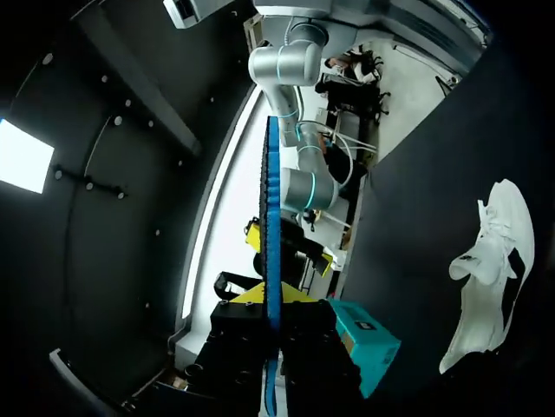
1. pixel <202, 80> vs pixel <252, 281>, which is further away
1: pixel <252, 281> 2: pixel <202, 80>
2: pixel <202, 80>
2. pixel <134, 282> vs pixel <241, 138>, which is further away
1: pixel <241, 138> 2: pixel <134, 282>
1: pixel <241, 138>
3. pixel <327, 259> vs pixel <171, 71>, which is further away
1: pixel <171, 71> 2: pixel <327, 259>
1: pixel <171, 71>
4. Tell me the distance from the viewpoint to pixel <153, 317>.
1: 5.22 m 2: 2.63 m
2: 2.63 m
5. How far do you reckon pixel <252, 281> is from pixel <153, 317>?
1: 2.51 m 2: 1.63 m 3: 3.85 m
1: 2.51 m
